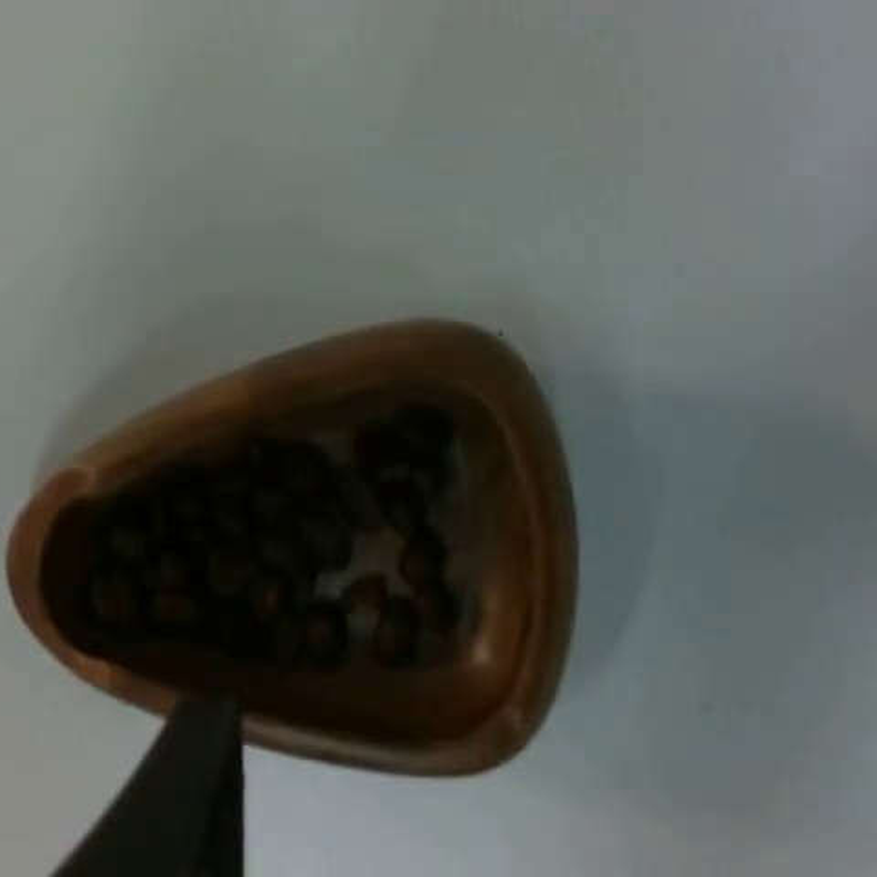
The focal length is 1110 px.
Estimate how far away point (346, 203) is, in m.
0.194
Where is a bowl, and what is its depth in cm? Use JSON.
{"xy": [457, 713], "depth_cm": 18.3}
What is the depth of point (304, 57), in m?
0.192
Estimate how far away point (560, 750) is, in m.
0.201
